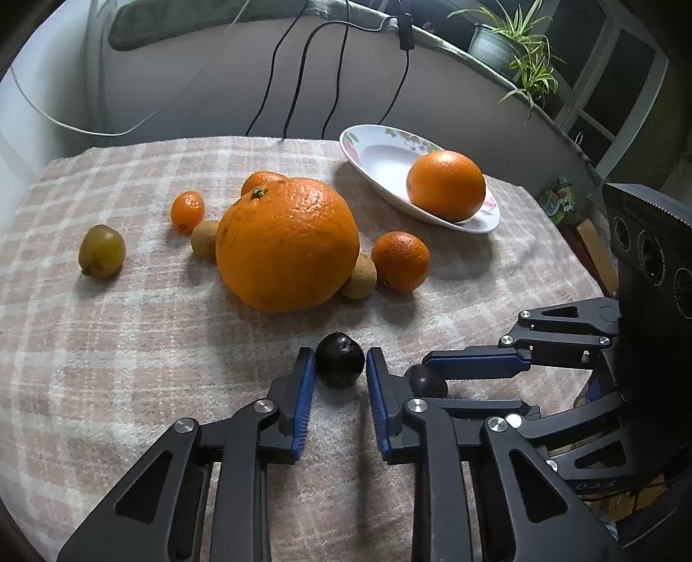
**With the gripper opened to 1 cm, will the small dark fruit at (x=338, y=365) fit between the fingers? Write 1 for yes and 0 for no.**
0

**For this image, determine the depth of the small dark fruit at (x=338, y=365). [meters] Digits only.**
0.114

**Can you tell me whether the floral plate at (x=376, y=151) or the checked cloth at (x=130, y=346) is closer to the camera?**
checked cloth

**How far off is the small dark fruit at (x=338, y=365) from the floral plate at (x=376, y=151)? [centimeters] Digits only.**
23.7

